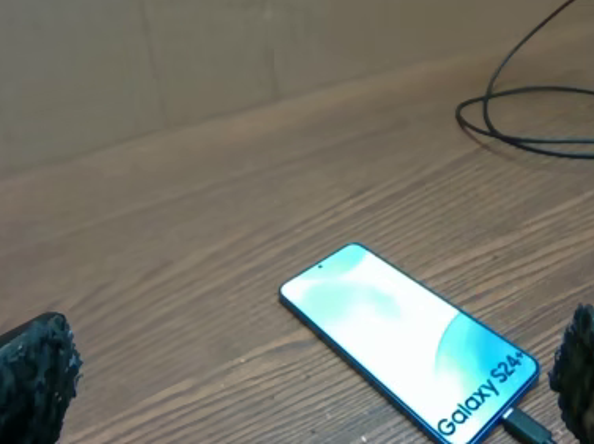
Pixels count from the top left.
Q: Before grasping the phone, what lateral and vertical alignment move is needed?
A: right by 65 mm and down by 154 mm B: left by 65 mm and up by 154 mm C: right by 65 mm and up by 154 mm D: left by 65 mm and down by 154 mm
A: A: right by 65 mm and down by 154 mm
